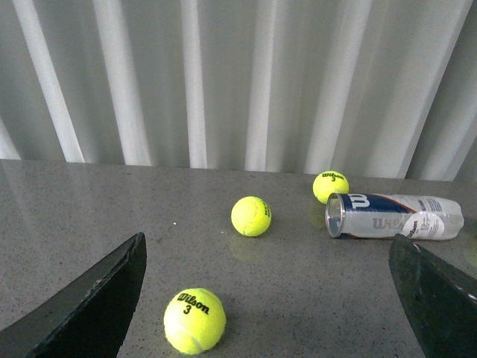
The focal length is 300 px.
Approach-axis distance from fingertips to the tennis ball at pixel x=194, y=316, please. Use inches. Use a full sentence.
To be level with the tennis ball at pixel x=194, y=316, the gripper must still advance 4.7in.
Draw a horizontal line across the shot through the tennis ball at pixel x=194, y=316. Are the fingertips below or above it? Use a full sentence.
The fingertips appear above the tennis ball at pixel x=194, y=316 in the shot.
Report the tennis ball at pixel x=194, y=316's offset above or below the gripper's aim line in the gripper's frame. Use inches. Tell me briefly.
Move the gripper 8.0in down.
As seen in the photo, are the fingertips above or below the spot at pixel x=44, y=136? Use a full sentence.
The fingertips appear below the spot at pixel x=44, y=136 in the photo.
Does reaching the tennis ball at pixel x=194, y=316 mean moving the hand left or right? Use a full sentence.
Relative to my fingers, the tennis ball at pixel x=194, y=316 is on my left.
